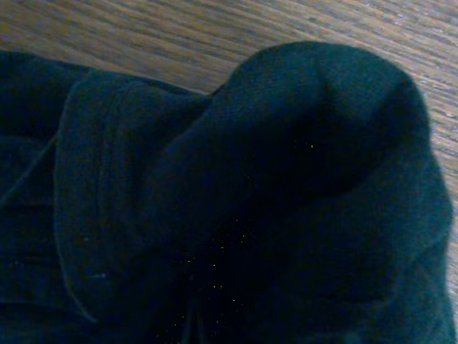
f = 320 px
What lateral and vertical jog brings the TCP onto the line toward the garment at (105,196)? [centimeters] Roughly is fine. 2 cm left, then 3 cm up
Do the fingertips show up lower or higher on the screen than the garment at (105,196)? lower
